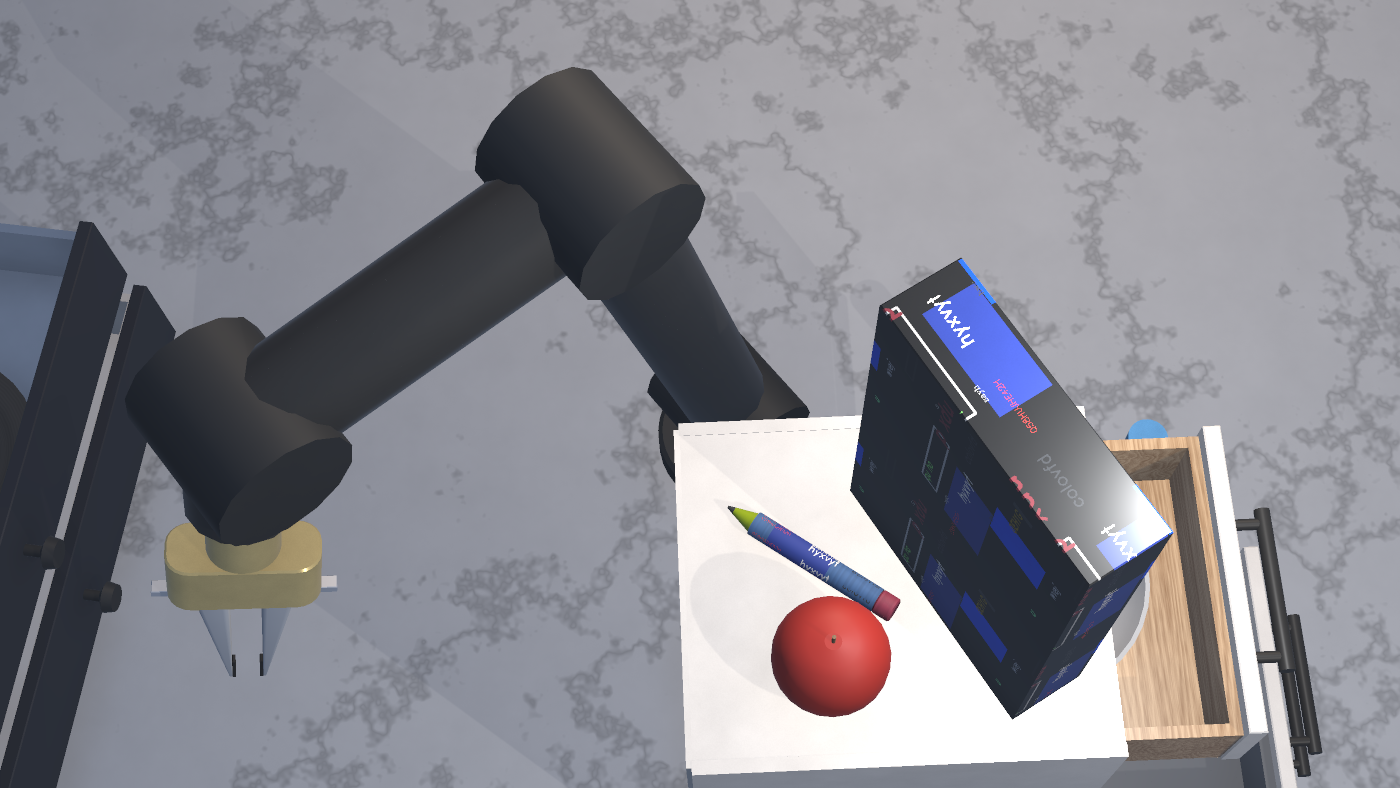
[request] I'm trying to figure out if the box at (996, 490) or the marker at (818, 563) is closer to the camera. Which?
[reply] the box
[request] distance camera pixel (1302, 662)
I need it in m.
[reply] 1.53 m
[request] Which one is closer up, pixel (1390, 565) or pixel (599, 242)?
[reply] pixel (599, 242)
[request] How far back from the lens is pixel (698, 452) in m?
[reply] 1.27 m
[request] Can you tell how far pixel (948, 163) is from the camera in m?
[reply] 1.88 m
